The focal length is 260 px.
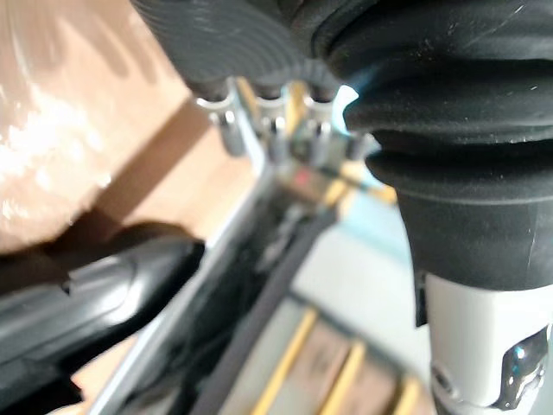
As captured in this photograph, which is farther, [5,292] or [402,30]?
[5,292]

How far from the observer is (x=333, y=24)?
58mm

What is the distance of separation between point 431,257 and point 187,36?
0.09 m

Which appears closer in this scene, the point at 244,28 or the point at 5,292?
the point at 244,28

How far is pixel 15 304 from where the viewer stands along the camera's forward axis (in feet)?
0.56

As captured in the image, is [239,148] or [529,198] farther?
[239,148]

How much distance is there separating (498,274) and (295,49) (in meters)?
0.08

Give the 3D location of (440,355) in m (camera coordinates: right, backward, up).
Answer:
(0.045, -0.076, -0.040)

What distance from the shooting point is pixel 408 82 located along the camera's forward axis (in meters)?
0.05

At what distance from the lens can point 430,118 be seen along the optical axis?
5.0 centimetres

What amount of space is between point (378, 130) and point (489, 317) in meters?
0.05

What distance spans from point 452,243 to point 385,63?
0.04 metres

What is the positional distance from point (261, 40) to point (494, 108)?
0.06 m

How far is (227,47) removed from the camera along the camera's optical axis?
0.08 metres

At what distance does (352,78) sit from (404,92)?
0.055 feet

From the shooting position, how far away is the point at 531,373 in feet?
0.21

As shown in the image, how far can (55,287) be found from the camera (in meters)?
0.19

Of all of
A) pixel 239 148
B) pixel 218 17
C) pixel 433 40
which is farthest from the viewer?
pixel 239 148

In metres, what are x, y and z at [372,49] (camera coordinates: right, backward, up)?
(0.018, -0.055, 0.034)

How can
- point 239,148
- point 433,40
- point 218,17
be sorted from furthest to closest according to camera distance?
point 239,148 → point 218,17 → point 433,40

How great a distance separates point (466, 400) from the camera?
0.244ft

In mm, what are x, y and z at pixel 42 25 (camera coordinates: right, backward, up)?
(-125, -133, 98)

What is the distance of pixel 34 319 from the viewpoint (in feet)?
0.61
